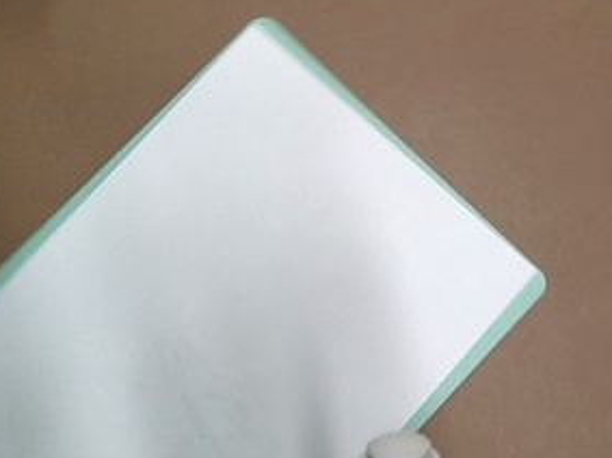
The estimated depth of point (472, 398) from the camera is 449 mm.
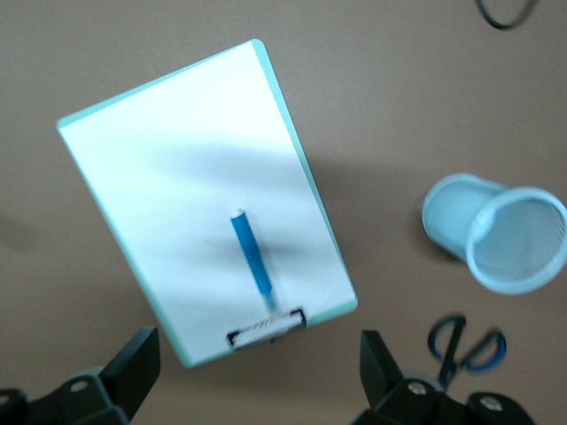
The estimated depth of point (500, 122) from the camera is 358 mm.
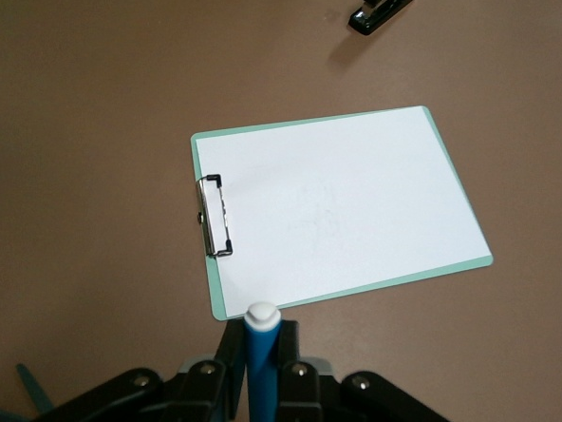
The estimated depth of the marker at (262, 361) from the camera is 161 mm.
